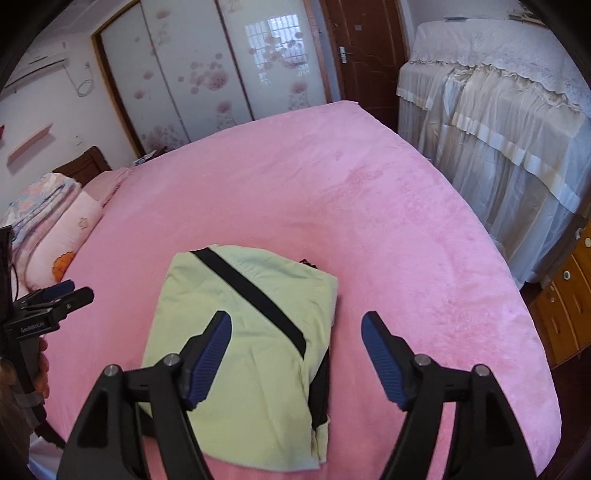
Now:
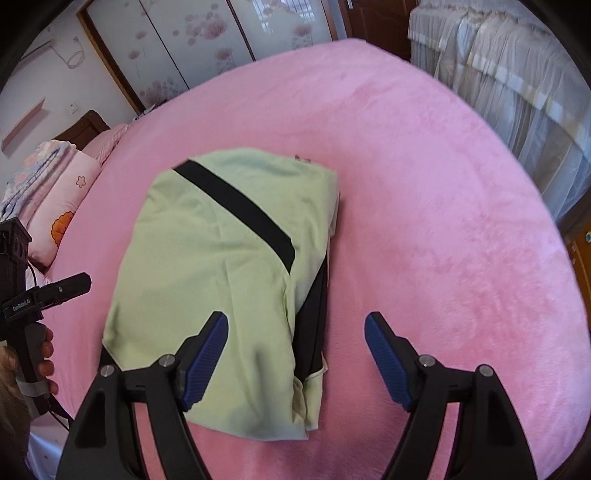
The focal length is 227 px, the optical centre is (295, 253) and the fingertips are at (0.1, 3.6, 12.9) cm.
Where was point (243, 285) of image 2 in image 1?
[268, 365]
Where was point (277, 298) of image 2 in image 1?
[296, 377]
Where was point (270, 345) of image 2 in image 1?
[293, 409]
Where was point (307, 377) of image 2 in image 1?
[317, 427]
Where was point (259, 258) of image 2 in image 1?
[279, 345]
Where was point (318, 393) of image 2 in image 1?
[325, 437]
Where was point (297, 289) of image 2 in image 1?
[310, 371]
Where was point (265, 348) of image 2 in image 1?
[288, 411]
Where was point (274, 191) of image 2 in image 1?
[288, 292]
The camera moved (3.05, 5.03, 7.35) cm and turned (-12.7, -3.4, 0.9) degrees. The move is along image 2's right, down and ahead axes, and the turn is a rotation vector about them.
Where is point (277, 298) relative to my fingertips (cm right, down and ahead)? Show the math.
Match in image 1: (296, 377)
Lens distortion: large, but it has little effect on this depth
With the camera's turn undone = (296, 377) rotated by (12.7, 3.4, -0.9) degrees = (310, 318)
Shift in x = 310 - 277 = 33 px
Pixels from centre = 310 - 295 = 15 px
Depth = (focal length * move right - pixels from centre * move ahead) / shift = (227 * 3.05 - 15 * 7.35) / 33 = (692.35 - 110.25) / 33 = 582.1 / 33 = 17.6 cm
Right of the camera = (x - centre x) * depth / focal length = (277 - 295) * 17.6 / 227 = -1.4 cm
Down from the camera = (y - centre y) * depth / focal length = (298 - 253) * 17.6 / 227 = 3.5 cm
From the fingertips = (right, down, depth) - fingertips = (-1.4, 3.5, 17.6) - (0.1, 3.6, 12.9) = (-1.5, -0.1, 4.7) cm
If I closed now, would that point be between the fingertips? no
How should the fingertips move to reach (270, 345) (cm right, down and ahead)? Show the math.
Match in image 1: (293, 409)
Lens distortion: large, but it has little effect on this depth
With the camera's turn undone = (293, 409) rotated by (12.7, 3.4, -0.9) degrees = (308, 344)
Shift in x = 308 - 270 = 38 px
Pixels from centre = 308 - 295 = 13 px
Depth = (focal length * move right - pixels from centre * move ahead) / shift = (227 * 3.05 - 13 * 7.35) / 38 = (692.35 - 95.55) / 38 = 596.8 / 38 = 15.7 cm
Right of the camera: about -1.8 cm
Down from the camera: about 6.7 cm
From the fingertips = (right, down, depth) - fingertips = (-1.8, 6.7, 15.7) - (0.1, 3.6, 12.9) = (-1.9, 3.1, 2.8) cm
If I closed now, would that point be between the fingertips? no
